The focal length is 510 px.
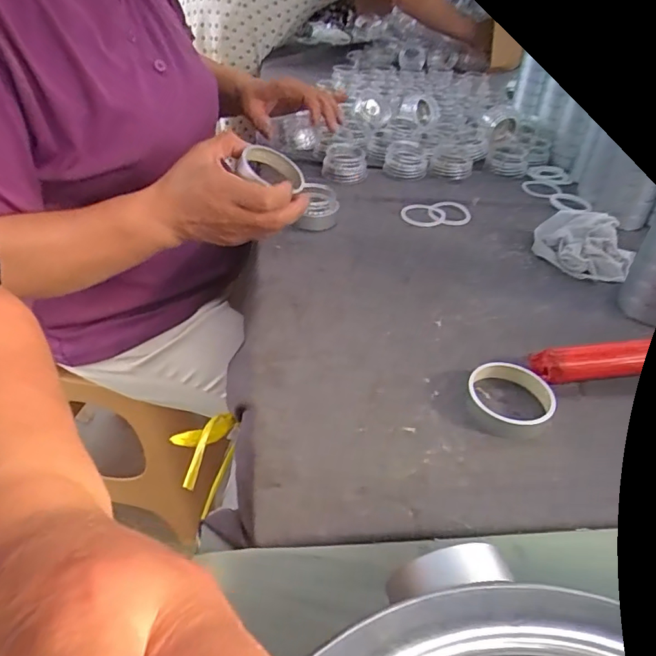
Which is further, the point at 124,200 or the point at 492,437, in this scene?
the point at 124,200

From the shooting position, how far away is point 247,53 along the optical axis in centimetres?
114.3

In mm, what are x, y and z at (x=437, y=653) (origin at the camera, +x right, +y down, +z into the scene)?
(48, 141, 221)

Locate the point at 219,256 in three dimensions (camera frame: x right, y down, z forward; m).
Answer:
(-0.129, -0.085, 0.602)

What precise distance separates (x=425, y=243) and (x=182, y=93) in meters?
0.324

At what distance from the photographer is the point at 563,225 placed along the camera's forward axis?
545 millimetres

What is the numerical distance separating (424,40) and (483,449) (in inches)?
39.74

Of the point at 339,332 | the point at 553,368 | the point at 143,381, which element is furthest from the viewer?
the point at 143,381

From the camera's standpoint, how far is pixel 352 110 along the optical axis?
0.783m

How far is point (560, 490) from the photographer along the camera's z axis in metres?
0.340

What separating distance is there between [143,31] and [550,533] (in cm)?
60.6

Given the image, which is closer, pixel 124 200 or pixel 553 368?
pixel 553 368

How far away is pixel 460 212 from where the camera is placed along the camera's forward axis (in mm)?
619

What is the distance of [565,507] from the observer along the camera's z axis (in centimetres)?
33.1

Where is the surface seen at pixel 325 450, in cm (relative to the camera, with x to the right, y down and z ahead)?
(-0.2, 8.8, 36.6)

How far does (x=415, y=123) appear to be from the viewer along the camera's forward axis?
2.479 feet

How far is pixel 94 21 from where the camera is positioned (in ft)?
1.628

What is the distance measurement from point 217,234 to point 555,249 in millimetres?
359

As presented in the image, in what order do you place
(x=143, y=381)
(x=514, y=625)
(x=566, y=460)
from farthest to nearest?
1. (x=143, y=381)
2. (x=566, y=460)
3. (x=514, y=625)

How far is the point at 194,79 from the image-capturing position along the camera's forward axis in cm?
59.5

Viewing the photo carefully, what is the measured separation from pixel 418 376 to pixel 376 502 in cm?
12.2

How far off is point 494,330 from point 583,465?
0.150 metres

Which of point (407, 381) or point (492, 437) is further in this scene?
point (407, 381)
